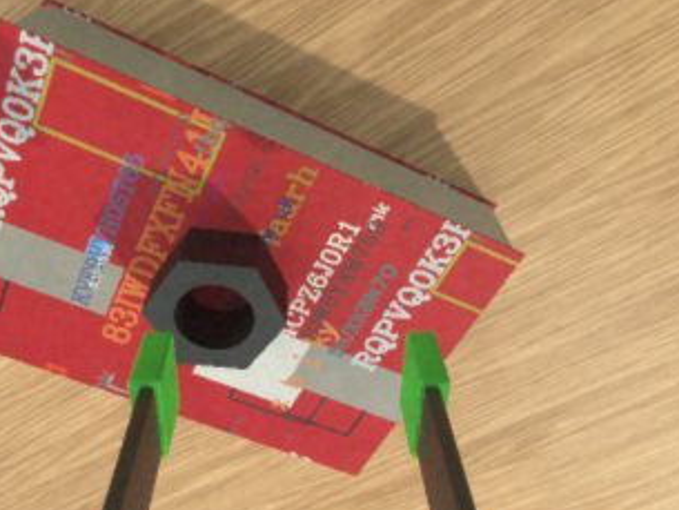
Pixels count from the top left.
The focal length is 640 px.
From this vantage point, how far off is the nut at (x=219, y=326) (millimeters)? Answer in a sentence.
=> Relative to the camera, the nut at (x=219, y=326) sits at a depth of 209 mm.
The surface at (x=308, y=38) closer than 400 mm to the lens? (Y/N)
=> Y
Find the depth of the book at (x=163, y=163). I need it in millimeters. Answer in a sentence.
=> The distance between the lens and the book at (x=163, y=163) is 187 mm.
